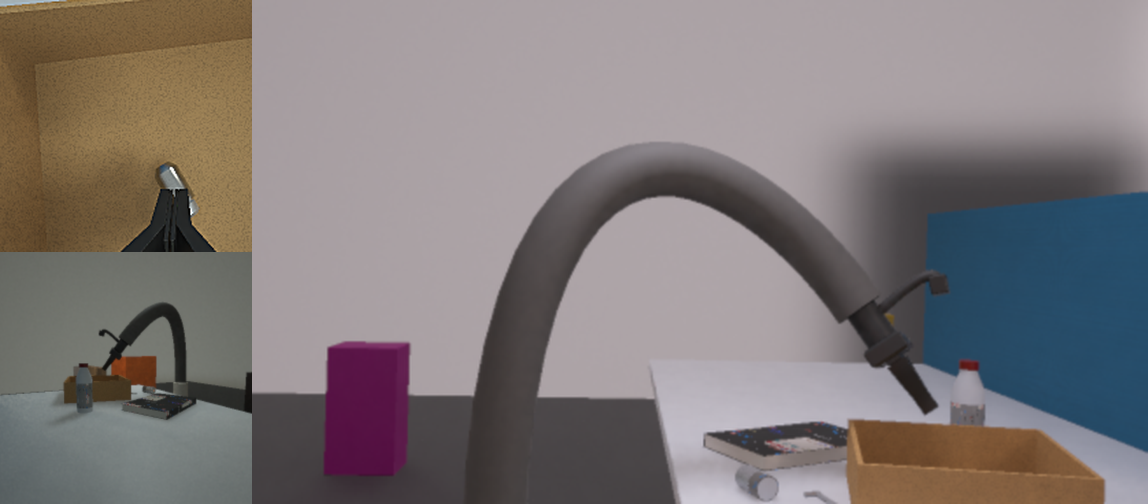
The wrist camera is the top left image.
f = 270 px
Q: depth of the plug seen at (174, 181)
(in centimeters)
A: Approx. 23.2 cm.
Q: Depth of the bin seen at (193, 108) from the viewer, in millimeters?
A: Approx. 270 mm.
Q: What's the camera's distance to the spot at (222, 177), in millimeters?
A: Approx. 249 mm.
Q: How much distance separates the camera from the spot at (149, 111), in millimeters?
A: Approx. 276 mm.
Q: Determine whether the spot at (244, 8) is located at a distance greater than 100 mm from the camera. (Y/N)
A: Y.
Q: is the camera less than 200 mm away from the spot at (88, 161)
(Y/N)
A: N.
